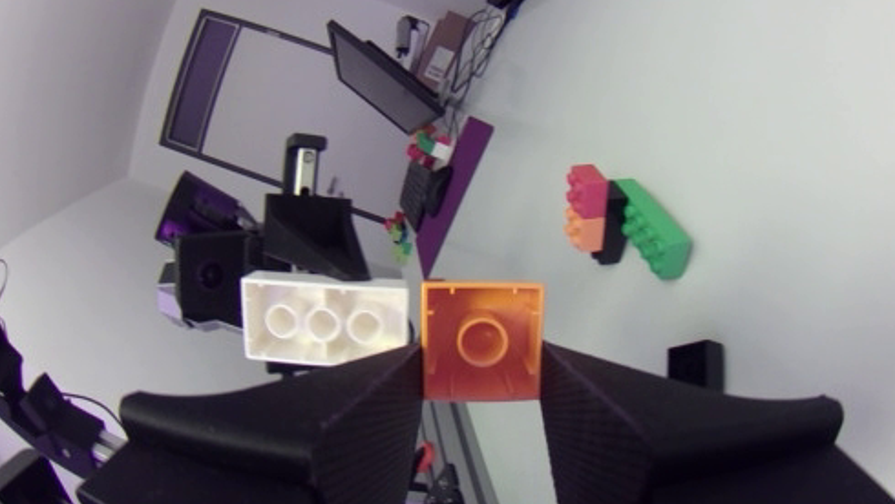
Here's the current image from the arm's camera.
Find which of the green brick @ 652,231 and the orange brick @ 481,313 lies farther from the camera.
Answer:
The green brick sits farther back.
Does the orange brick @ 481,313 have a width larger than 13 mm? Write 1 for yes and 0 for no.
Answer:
1
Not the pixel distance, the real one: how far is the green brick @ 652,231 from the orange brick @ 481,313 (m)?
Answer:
I'd say 0.207 m.
